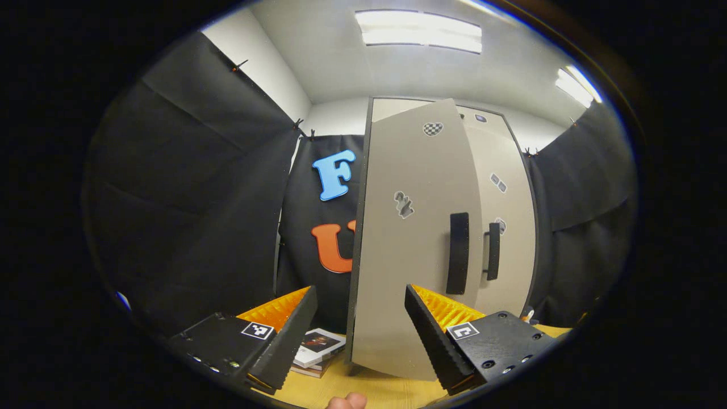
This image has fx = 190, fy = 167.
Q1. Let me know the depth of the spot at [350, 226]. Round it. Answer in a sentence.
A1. Relative to the camera, the spot at [350, 226] sits at a depth of 96 centimetres.

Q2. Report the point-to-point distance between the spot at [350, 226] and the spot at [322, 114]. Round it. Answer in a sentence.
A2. The actual distance between the spot at [350, 226] and the spot at [322, 114] is close to 199 centimetres.

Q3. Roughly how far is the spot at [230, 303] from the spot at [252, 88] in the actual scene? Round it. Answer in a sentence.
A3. In the real scene, the spot at [230, 303] and the spot at [252, 88] are separated by 119 centimetres, point to point.

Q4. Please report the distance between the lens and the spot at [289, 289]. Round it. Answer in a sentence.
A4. The z-distance from the camera to the spot at [289, 289] is 85 centimetres.

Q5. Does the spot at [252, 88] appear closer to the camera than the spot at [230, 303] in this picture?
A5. no

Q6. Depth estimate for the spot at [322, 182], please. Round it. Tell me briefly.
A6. The spot at [322, 182] sits 108 centimetres from the camera.

